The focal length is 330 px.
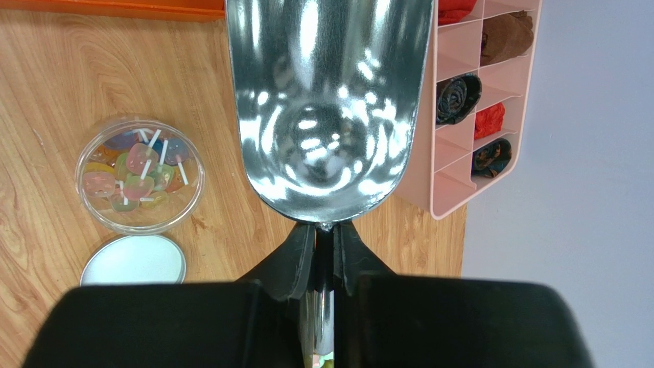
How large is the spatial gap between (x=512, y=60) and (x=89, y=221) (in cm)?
57.0

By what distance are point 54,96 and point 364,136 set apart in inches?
9.74

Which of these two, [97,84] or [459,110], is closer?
[97,84]

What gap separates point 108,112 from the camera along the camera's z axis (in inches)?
10.12

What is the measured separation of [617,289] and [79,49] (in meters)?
0.729

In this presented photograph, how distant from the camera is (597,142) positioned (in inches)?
18.06

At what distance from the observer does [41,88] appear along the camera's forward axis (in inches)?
9.02

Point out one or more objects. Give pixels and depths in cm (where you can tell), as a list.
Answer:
- clear jar (197, 191)
- metal scoop (330, 99): 10.4 cm

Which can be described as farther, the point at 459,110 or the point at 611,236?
the point at 611,236

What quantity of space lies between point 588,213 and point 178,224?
57.3 cm

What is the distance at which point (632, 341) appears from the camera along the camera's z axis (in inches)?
20.07

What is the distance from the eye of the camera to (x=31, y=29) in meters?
0.218

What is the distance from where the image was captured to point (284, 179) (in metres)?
0.110

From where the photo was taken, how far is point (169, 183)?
272 millimetres

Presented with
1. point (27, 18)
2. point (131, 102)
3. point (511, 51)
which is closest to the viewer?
point (27, 18)

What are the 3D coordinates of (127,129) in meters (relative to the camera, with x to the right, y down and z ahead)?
(-0.135, -0.037, 0.227)

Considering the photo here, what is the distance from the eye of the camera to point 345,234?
0.366 feet

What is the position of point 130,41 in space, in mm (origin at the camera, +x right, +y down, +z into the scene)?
(-149, -109, 253)
